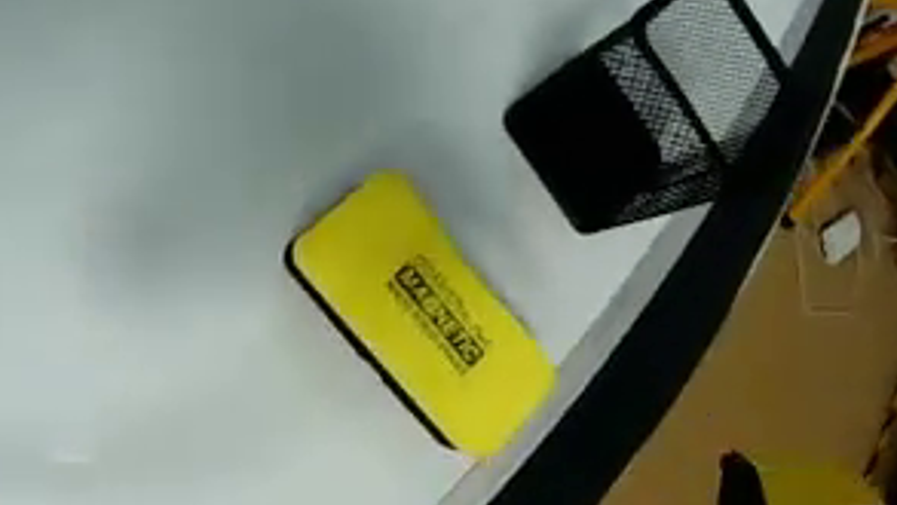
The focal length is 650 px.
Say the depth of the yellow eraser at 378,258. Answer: 229 mm from the camera.
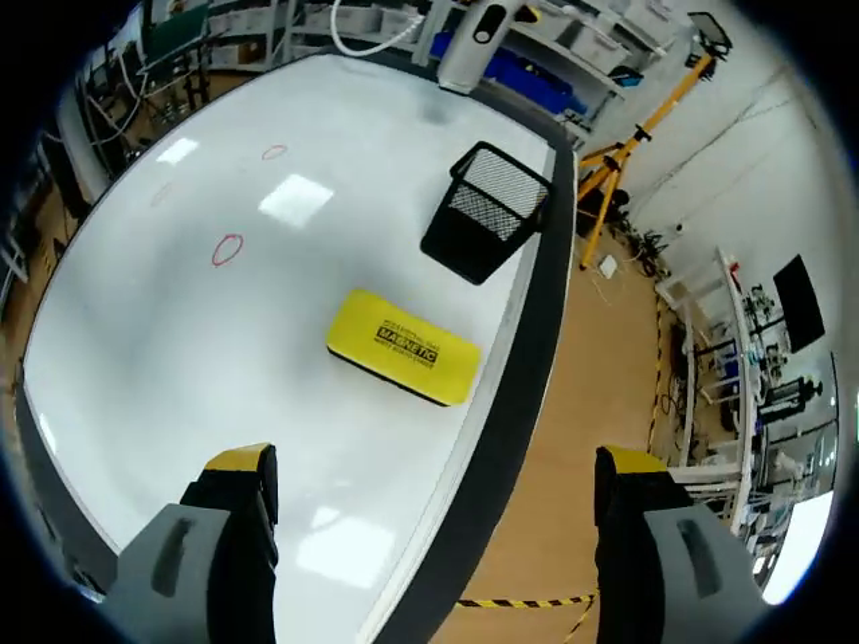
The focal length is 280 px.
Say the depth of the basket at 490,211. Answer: 187 mm from the camera.
